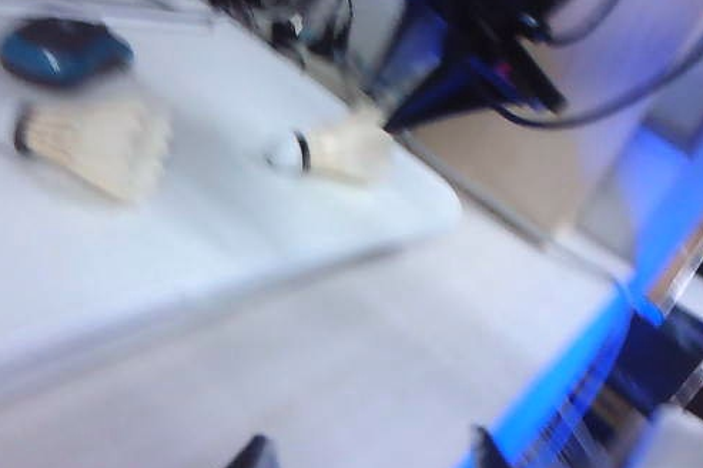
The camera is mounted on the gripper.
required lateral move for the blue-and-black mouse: left
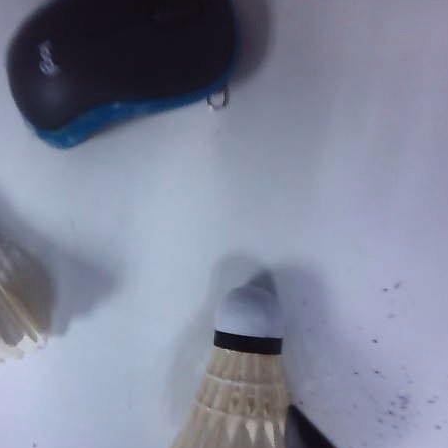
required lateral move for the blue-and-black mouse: left
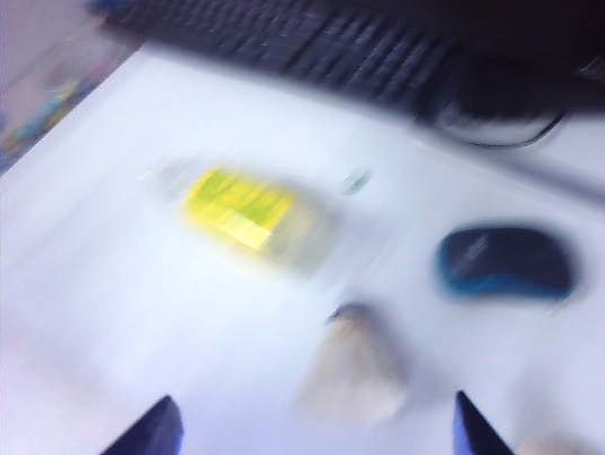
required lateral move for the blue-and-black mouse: right
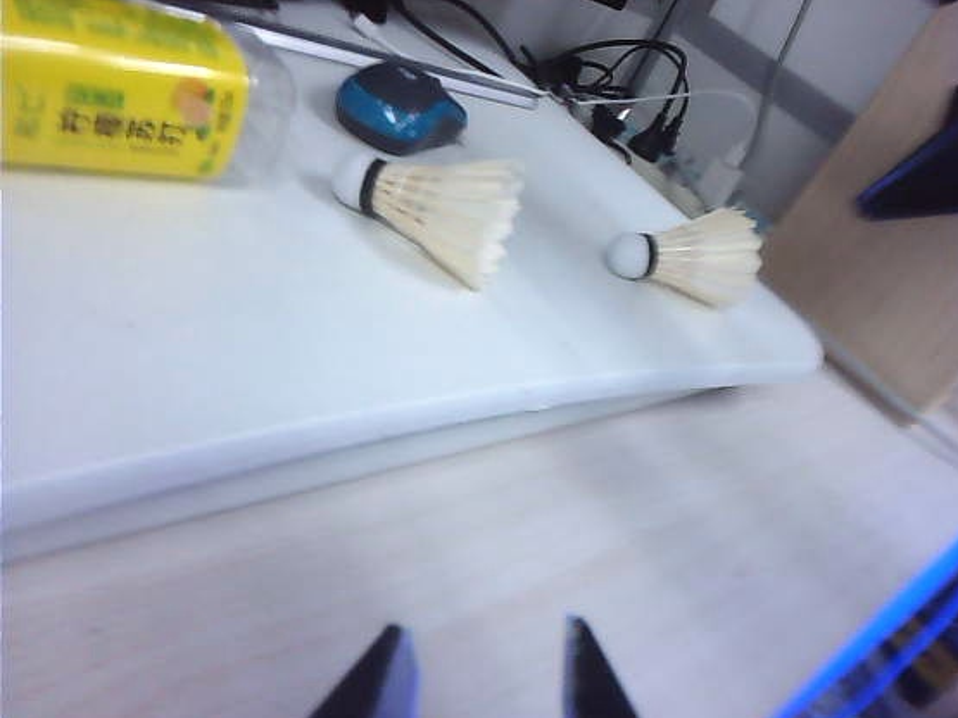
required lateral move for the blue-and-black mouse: left
